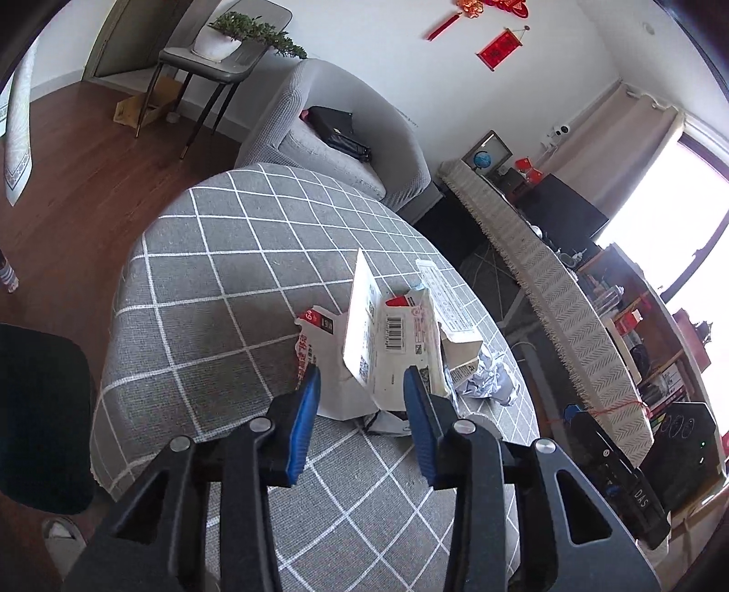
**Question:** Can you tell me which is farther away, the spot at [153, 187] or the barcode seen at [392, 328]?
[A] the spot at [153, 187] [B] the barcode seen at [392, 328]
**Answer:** [A]

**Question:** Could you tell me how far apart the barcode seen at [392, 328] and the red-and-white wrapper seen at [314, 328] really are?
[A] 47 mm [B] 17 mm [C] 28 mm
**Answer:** [A]

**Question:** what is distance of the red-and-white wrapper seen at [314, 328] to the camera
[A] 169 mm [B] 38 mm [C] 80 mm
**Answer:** [A]

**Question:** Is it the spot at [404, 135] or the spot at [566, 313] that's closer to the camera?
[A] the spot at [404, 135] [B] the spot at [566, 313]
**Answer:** [B]

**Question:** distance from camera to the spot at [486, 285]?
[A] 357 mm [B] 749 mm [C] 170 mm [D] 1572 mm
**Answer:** [D]

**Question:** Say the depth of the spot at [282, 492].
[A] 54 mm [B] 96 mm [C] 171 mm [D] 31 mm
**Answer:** [B]

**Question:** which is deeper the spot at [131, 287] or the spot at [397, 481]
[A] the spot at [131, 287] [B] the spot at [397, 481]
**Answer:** [B]

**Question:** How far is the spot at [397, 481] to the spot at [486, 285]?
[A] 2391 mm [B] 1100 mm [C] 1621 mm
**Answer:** [C]

